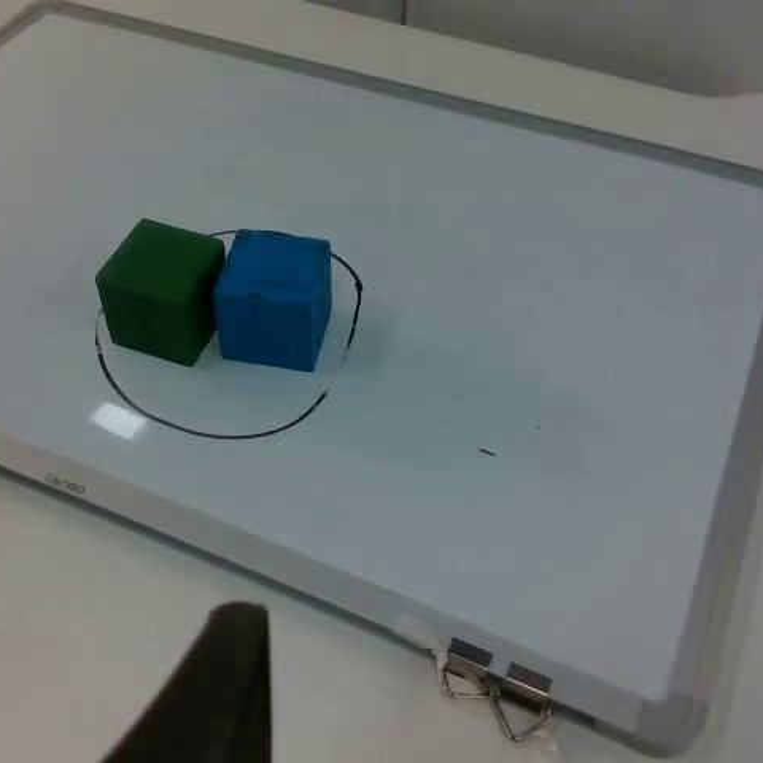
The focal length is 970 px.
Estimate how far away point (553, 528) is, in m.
0.442
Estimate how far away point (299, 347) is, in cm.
49.4
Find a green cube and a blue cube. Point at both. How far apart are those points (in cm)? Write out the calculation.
Green cube: at (158, 282), depth ≈ 48.3 cm
Blue cube: at (274, 286), depth ≈ 47.5 cm
Offset across the image ≈ 5.8 cm
Depth offset = 48.3 - 47.5 = 0.8 cm
Distance = sqrt(offset across the image^2 + depth offset^2) = sqrt(5.8^2 + 0.8^2) = 5.9 cm
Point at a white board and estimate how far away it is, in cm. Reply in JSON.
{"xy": [568, 290], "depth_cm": 54.5}
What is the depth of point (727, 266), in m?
0.556
